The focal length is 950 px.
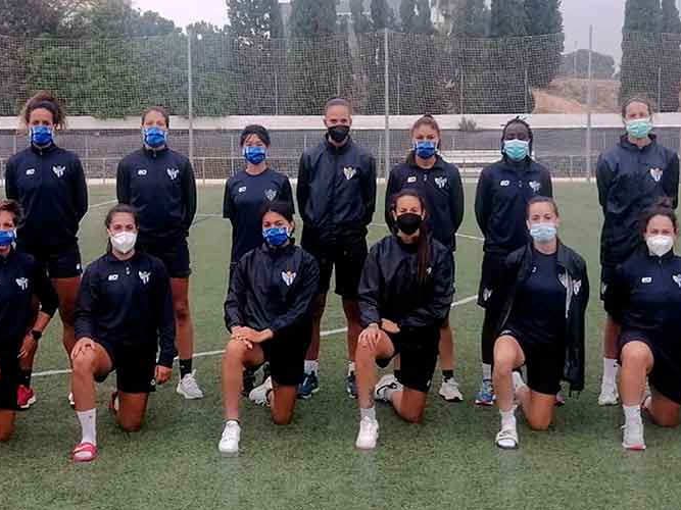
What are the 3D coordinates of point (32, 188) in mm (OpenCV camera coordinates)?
(-1909, -414, 5837)

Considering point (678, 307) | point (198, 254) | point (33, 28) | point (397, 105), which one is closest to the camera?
point (678, 307)

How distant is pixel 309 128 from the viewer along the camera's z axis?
1217 inches

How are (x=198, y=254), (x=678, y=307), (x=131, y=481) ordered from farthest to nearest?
1. (x=198, y=254)
2. (x=678, y=307)
3. (x=131, y=481)

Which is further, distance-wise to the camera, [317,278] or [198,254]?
[198,254]

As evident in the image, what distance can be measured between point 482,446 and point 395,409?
0.78 meters

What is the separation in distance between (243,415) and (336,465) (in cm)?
109

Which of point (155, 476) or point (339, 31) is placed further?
point (339, 31)

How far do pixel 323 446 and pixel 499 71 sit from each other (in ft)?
90.4

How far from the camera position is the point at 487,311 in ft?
18.9

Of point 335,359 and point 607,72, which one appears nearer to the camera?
point 335,359

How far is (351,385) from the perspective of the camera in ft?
20.2

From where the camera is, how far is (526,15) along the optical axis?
168ft

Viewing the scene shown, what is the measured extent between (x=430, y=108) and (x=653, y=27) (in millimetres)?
33380

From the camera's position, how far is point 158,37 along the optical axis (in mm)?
29005

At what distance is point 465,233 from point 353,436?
10.4 m

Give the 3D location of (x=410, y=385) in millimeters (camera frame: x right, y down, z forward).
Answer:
(400, 741, 5456)

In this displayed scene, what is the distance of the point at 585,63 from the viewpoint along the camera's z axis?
99.6 feet

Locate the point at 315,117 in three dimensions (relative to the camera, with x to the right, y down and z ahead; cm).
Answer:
(-79, -441, 3062)

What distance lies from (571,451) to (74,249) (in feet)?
10.6

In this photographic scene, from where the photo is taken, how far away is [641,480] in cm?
450

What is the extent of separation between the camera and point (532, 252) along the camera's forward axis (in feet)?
17.8

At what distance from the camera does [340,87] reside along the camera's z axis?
99.7 feet
